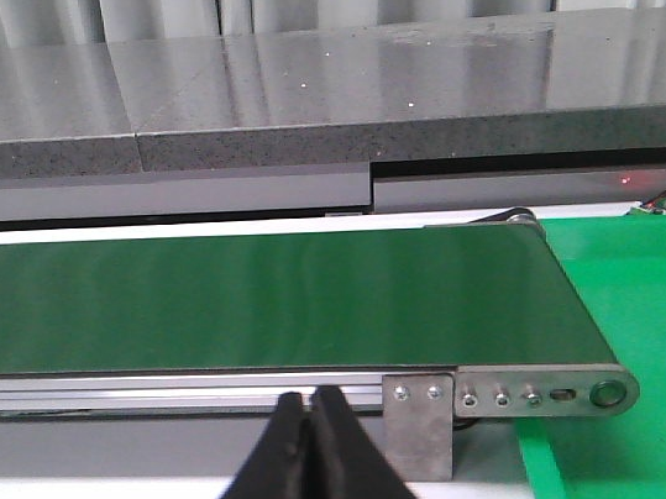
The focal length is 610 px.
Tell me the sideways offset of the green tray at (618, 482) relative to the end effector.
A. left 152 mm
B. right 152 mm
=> B.
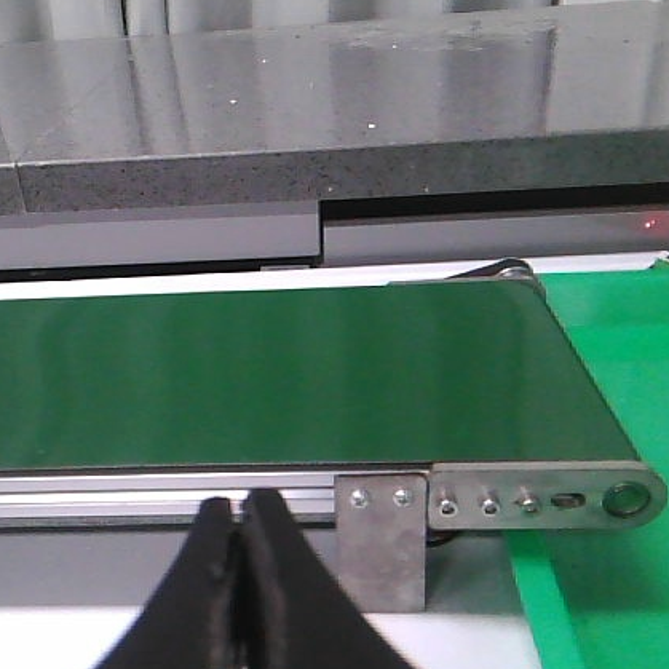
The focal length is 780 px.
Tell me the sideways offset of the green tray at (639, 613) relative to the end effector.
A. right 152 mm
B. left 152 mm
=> A.
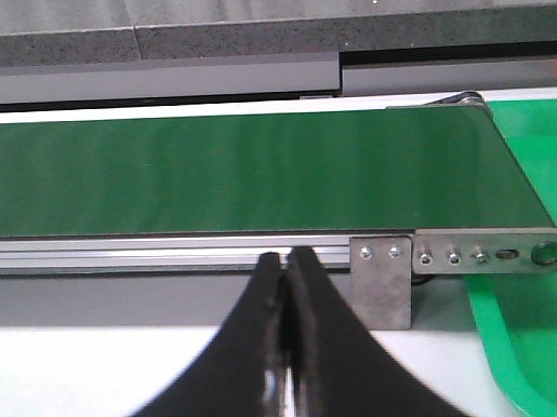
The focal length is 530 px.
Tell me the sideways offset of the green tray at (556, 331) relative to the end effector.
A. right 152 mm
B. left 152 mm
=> A.
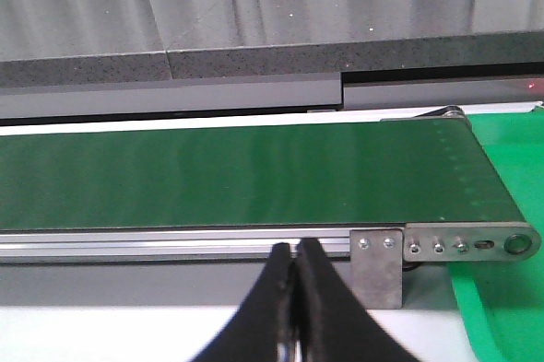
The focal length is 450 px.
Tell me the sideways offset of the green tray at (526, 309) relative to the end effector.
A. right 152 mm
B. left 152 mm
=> A.
